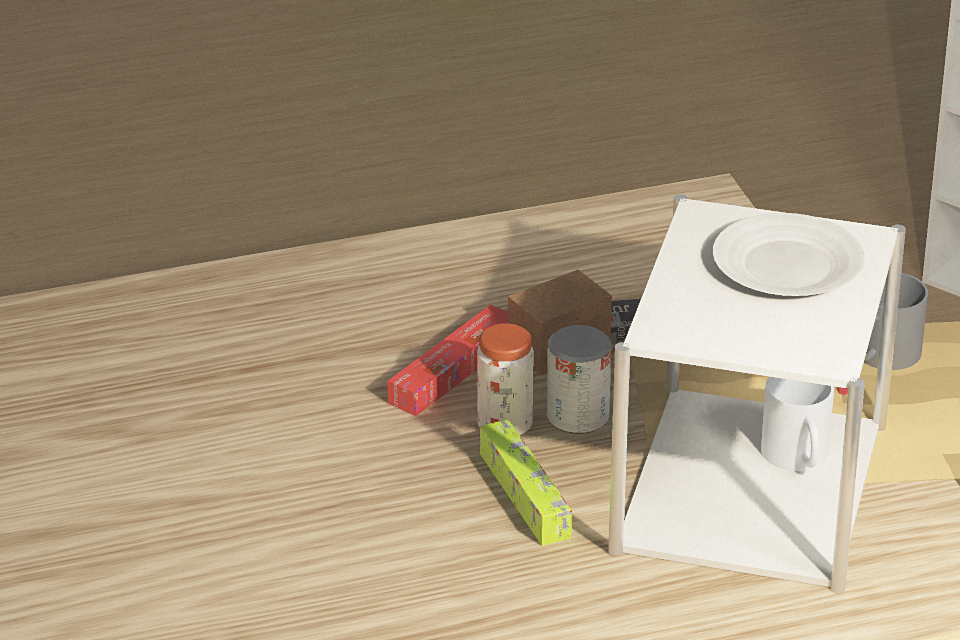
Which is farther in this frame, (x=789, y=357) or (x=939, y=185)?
(x=939, y=185)

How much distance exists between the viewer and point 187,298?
363.2 centimetres

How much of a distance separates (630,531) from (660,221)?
663 millimetres

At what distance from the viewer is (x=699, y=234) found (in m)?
3.240

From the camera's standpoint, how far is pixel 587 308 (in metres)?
3.485

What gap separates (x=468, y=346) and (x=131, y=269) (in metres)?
1.777

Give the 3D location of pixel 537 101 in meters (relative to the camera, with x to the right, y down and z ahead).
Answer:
(0.112, -0.426, 5.638)

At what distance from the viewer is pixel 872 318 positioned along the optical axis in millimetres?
3103

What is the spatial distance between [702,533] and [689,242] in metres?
0.325

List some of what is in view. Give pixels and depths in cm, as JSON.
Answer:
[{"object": "box", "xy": [559, 310], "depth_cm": 347.1}, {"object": "mug", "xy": [796, 423], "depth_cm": 328.3}]

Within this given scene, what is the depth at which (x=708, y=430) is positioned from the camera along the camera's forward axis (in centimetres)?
338.6

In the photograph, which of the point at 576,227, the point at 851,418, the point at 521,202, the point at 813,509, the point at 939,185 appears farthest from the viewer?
the point at 521,202

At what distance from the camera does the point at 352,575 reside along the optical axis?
3184 mm

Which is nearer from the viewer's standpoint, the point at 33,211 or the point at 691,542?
the point at 691,542

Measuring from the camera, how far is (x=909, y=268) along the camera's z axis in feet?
16.907

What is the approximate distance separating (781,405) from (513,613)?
0.404 m

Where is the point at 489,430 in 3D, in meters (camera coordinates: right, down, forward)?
(0.011, 0.127, 3.334)

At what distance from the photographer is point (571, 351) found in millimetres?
3346
